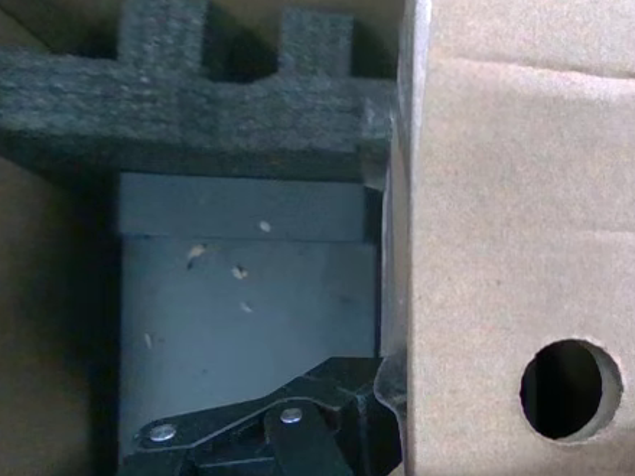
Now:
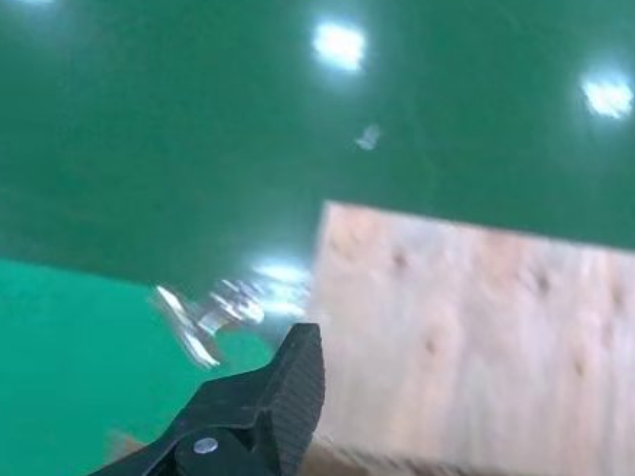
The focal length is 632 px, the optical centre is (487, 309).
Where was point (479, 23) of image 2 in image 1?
out of view
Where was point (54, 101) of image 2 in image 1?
out of view
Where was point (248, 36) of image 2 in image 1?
out of view
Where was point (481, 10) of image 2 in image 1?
out of view
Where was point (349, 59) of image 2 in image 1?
out of view
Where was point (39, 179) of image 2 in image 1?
out of view
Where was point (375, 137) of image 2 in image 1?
out of view
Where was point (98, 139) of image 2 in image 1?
out of view
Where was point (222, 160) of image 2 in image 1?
out of view
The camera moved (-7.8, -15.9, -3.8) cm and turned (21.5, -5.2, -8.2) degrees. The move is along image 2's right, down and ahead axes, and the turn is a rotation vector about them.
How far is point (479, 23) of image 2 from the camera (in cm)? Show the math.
Same point in image 1: out of view, so can't triangulate
Estimated depth ≈ 62.9 cm
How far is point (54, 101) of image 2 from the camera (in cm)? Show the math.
Same point in image 1: out of view, so can't triangulate
Estimated depth ≈ 53.9 cm
